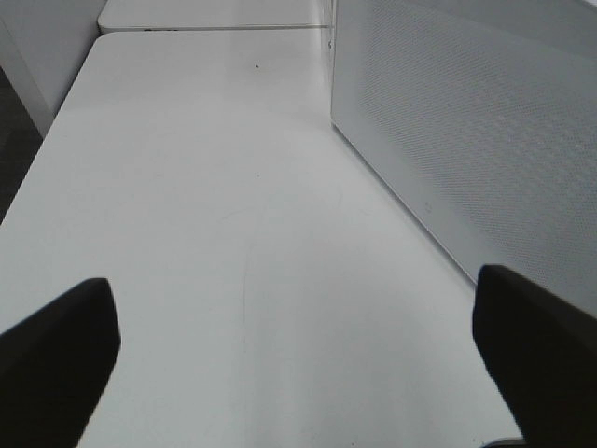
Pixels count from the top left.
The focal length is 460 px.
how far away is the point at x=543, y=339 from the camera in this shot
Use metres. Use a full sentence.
The picture puts the point at x=543, y=339 at a depth of 0.093 m.
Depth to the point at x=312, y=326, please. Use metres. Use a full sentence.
Along the camera's viewing axis, the point at x=312, y=326 is 0.379 m out.
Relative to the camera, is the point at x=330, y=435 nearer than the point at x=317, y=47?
Yep.
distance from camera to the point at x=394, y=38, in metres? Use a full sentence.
From the lens, the point at x=394, y=38 is about 0.383 m away.
